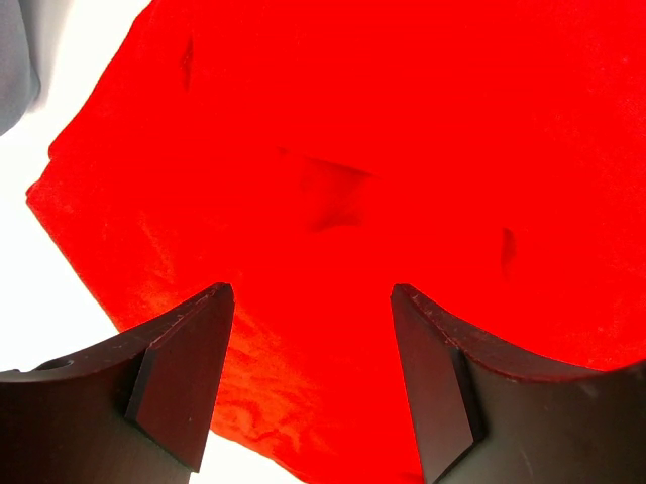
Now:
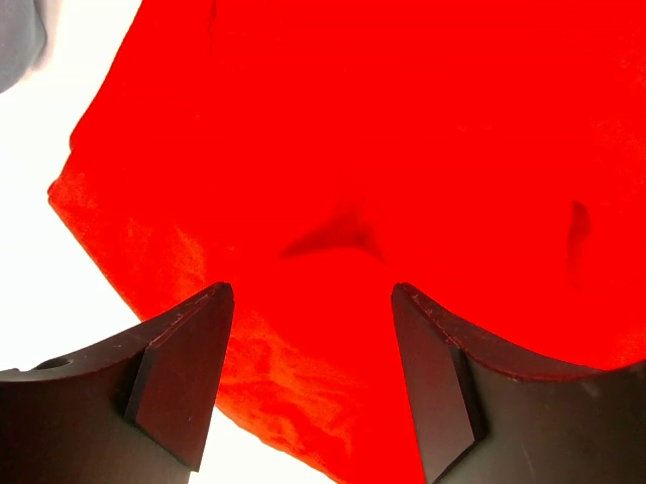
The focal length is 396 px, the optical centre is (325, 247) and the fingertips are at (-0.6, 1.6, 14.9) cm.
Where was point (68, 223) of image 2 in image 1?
[44, 223]
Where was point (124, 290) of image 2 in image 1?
[96, 290]
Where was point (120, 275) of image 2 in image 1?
[92, 274]
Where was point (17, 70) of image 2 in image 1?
[14, 116]
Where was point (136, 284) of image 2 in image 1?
[107, 283]
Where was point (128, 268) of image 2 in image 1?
[100, 267]
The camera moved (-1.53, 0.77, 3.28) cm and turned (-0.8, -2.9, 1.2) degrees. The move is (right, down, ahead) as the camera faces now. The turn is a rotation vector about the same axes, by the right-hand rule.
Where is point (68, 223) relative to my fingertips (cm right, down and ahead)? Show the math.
In image 1: (44, 223)
Lens distortion: small
Corrected for the turn = (44, 223) rotated by (0.8, 2.9, -1.2) degrees = (72, 224)
Disparity in x = 72 - 68 = 4 px, too small to triangulate
Estimated depth ~ 17.6 cm
Right of the camera ~ -11.6 cm
Down from the camera ~ -1.1 cm
Offset = (right, down, depth) - fingertips = (-11.6, -1.1, 17.6) - (-0.6, 1.6, 14.9) = (-11.0, -2.7, 2.7) cm
Is that point where the fingertips would close? no
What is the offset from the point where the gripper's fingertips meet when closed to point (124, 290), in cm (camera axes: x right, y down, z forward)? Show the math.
In image 1: (96, 290)
Lens distortion: small
Corrected for the turn = (96, 290) rotated by (0.8, 2.9, -1.2) degrees = (123, 288)
Disparity in y = 288 - 290 = -2 px, too small to triangulate
Estimated depth ~ 19.1 cm
Right of the camera = (x - centre x) * depth / focal length = (124 - 325) * 19.1 / 396 = -9.7 cm
Down from the camera = (y - centre y) * depth / focal length = (290 - 247) * 19.1 / 396 = 2.1 cm
Offset = (right, down, depth) - fingertips = (-9.7, 2.1, 19.1) - (-0.6, 1.6, 14.9) = (-9.1, 0.5, 4.2) cm
Is that point where the fingertips would close? no
